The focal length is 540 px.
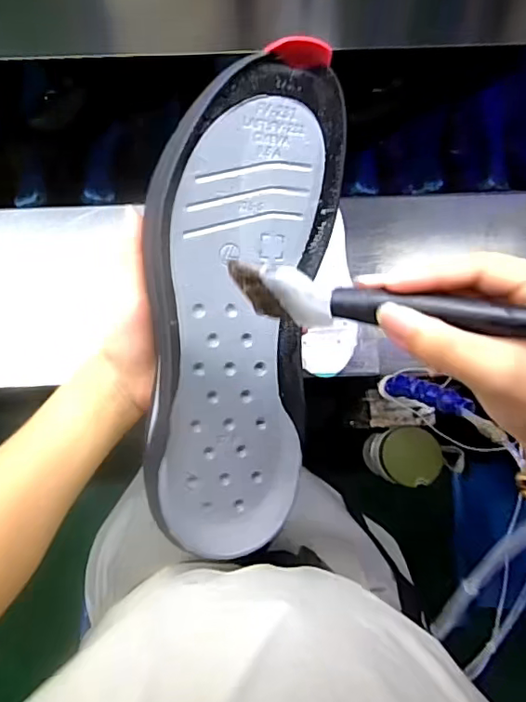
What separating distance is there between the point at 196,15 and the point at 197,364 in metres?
0.485

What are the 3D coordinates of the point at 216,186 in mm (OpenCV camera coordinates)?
(-30, -101, 309)

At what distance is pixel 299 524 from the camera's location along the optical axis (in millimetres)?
472

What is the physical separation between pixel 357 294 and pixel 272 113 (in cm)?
12.9

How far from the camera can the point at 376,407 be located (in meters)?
0.751

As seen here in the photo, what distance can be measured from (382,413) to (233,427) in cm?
43.7

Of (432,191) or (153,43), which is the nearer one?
(153,43)

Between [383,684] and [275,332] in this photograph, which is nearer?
[383,684]

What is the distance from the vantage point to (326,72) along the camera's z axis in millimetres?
297

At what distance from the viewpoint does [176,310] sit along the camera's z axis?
316 mm

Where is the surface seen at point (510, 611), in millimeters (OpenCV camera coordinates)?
(214, 224, 533)

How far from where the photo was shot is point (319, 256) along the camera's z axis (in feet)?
1.120

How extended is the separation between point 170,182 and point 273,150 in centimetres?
6.8

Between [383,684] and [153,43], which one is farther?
[153,43]

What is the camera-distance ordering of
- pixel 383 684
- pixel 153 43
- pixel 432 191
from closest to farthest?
pixel 383 684 → pixel 153 43 → pixel 432 191

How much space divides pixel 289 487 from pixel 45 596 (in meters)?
0.399

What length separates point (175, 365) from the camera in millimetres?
320

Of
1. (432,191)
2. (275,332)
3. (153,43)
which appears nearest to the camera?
(275,332)

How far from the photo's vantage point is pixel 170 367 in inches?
12.28

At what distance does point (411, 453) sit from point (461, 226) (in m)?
0.308

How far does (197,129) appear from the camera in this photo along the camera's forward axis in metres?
0.285

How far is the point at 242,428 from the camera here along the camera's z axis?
0.353 m

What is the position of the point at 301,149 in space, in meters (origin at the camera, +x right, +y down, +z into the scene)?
(0.021, -0.127, 0.320)
